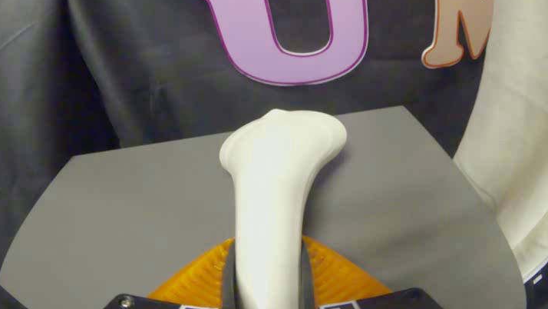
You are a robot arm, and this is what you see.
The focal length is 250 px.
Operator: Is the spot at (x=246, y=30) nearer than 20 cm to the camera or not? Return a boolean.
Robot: false
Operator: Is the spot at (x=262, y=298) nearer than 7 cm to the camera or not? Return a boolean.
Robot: false
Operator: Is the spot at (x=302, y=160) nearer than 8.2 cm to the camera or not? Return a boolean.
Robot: false
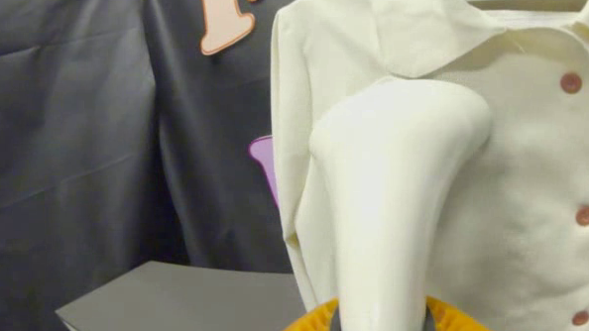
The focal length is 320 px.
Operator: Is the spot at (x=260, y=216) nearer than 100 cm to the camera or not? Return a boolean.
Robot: true
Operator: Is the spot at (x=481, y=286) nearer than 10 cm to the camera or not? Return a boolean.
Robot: false
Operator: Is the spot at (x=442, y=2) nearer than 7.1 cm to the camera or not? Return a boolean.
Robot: false
